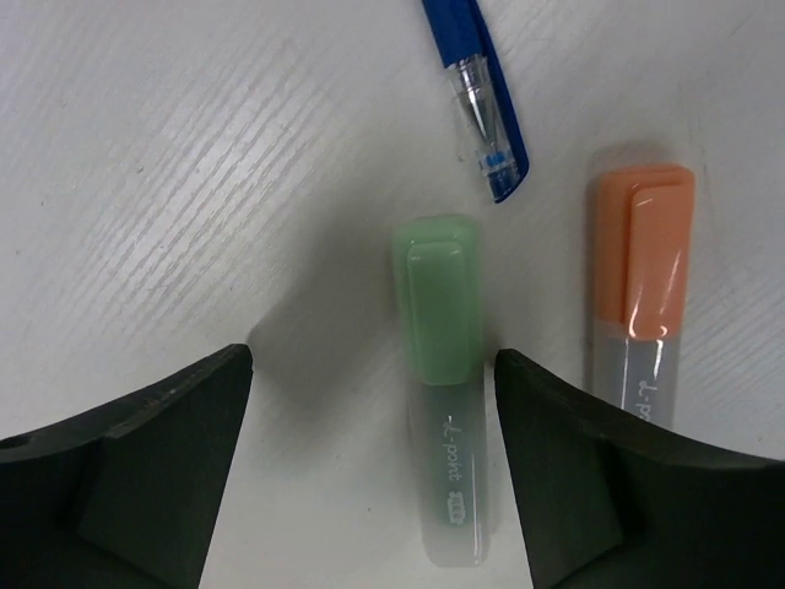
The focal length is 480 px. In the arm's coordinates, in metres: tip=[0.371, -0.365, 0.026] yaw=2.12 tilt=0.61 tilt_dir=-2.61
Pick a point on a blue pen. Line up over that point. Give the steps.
Blue pen: pixel (461, 36)
Spot straight below the gripper: (369, 356)
Gap right in the picture ≈ 0.024 m
Gap up in the picture ≈ 0.086 m
Picture right, in the arm's axes = (cos(yaw), sin(yaw)) = (cos(2.12), sin(2.12)) = (-0.522, 0.853)
Picture up, in the arm's axes = (-sin(yaw), cos(yaw)) = (-0.853, -0.522)
Move = gap right × picture right + gap up × picture up = 0.024 × (-0.522, 0.853) + 0.086 × (-0.853, -0.522) = (-0.086, -0.024) m
New position = tip + move = (0.371, -0.365) + (-0.086, -0.024) = (0.285, -0.389) m
Distance to move = √((-0.086)² + (-0.024)²) = 0.089 m
Lined up before moving (within 0.02 m)? 0.089 ≥ 0.02, so no
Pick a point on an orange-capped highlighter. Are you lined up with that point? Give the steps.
Orange-capped highlighter: pixel (647, 201)
Spot straight below the gripper: (369, 356)
Gap right in the picture ≈ 0.070 m
Gap up in the picture ≈ 0.049 m
Picture right, in the arm's axes = (cos(yaw), sin(yaw)) = (cos(2.12), sin(2.12)) = (-0.522, 0.853)
Picture up, in the arm's axes = (-sin(yaw), cos(yaw)) = (-0.853, -0.522)
Move = gap right × picture right + gap up × picture up = 0.070 × (-0.522, 0.853) + 0.049 × (-0.853, -0.522) = (-0.078, 0.034) m
New position = tip + move = (0.371, -0.365) + (-0.078, 0.034) = (0.293, -0.331) m
Distance to move = √((-0.078)² + 0.034²) = 0.085 m
Lined up (within 0.02 m)? 0.085 ≥ 0.02, so no
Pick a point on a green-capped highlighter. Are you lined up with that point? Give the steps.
Green-capped highlighter: pixel (434, 250)
Spot straight below the gripper: (369, 356)
Gap right in the picture ≈ 0.018 m
Gap up in the picture ≈ 0.036 m
Picture right, in the arm's axes = (cos(yaw), sin(yaw)) = (cos(2.12), sin(2.12)) = (-0.522, 0.853)
Picture up, in the arm's axes = (-sin(yaw), cos(yaw)) = (-0.853, -0.522)
Move = gap right × picture right + gap up × picture up = 0.018 × (-0.522, 0.853) + 0.036 × (-0.853, -0.522) = (-0.040, -0.003) m
New position = tip + move = (0.371, -0.365) + (-0.040, -0.003) = (0.331, -0.368) m
Distance to move = √((-0.040)² + (-0.003)²) = 0.040 m
Lined up (within 0.02 m)? 0.040 ≥ 0.02, so no
